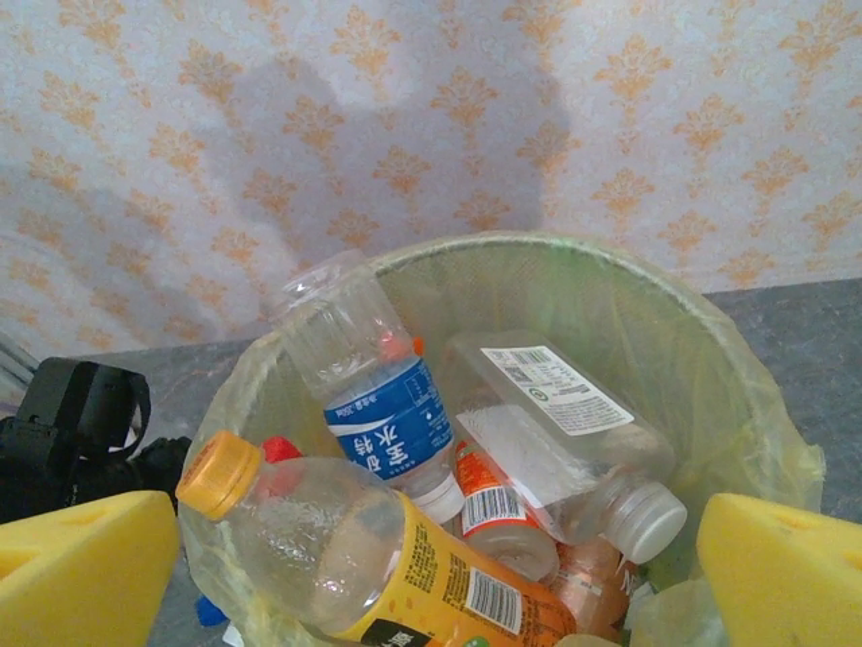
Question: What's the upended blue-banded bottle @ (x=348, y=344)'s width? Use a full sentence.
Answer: From the image, the width of the upended blue-banded bottle @ (x=348, y=344) is estimated at 2.4 inches.

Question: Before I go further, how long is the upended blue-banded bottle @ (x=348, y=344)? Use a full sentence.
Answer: At full length, the upended blue-banded bottle @ (x=348, y=344) measures close to 6.2 inches.

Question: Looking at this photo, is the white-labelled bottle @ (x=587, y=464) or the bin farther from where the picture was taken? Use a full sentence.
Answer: Between the white-labelled bottle @ (x=587, y=464) and the bin, the greater distance from the camera belongs to the bin.

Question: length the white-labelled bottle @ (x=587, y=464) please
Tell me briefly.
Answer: Physically, the white-labelled bottle @ (x=587, y=464) is about 6.5 inches in length.

